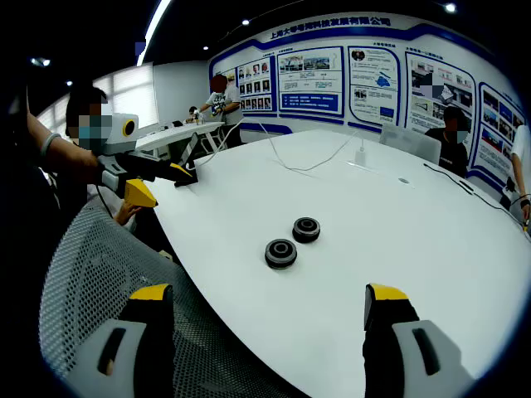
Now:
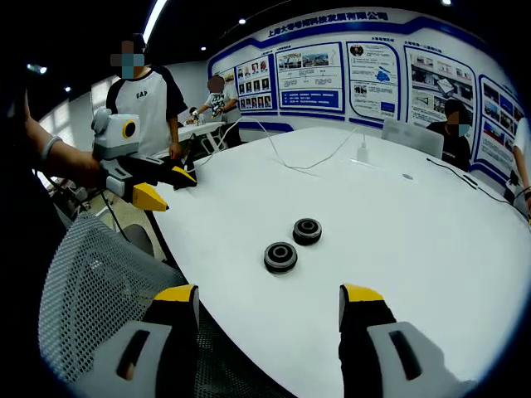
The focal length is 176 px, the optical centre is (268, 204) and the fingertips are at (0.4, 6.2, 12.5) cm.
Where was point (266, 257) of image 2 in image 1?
[267, 253]
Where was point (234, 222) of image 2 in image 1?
[234, 220]
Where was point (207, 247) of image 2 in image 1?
[206, 243]
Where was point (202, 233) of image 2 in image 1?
[203, 229]
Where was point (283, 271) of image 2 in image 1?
[283, 267]
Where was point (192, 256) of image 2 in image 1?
[193, 251]
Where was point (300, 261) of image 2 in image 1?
[300, 258]
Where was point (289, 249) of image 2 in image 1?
[289, 246]
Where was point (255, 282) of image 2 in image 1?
[255, 277]
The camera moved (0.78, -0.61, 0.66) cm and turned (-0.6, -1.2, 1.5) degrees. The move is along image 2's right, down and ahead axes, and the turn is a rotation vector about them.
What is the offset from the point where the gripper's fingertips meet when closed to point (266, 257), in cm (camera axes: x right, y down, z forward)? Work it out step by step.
Match in image 1: (267, 253)
Lens distortion: small
Without the rotation = (267, 253) rotated by (0.6, 1.2, -1.5) degrees = (272, 251)
Shift in x = 272 - 266 = 6 px, too small to triangulate
Depth ≈ 21.3 cm
Right of the camera ≈ -0.3 cm
Down from the camera ≈ 6.6 cm
From the fingertips = (right, down, depth) - fingertips = (-0.3, 6.6, 21.3) - (0.4, 6.2, 12.5) = (-0.7, 0.4, 8.8) cm
Between the fingers? no
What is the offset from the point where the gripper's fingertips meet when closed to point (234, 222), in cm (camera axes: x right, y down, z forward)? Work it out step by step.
Match in image 1: (234, 220)
Lens distortion: small
Without the rotation = (234, 220) rotated by (0.6, 1.2, -1.5) degrees = (238, 219)
Shift in x = 238 - 234 = 4 px, too small to triangulate
Depth ≈ 30.4 cm
Right of the camera ≈ -6.1 cm
Down from the camera ≈ 3.1 cm
From the fingertips = (right, down, depth) - fingertips = (-6.1, 3.1, 30.4) - (0.4, 6.2, 12.5) = (-6.5, -3.1, 17.9) cm
Between the fingers? no
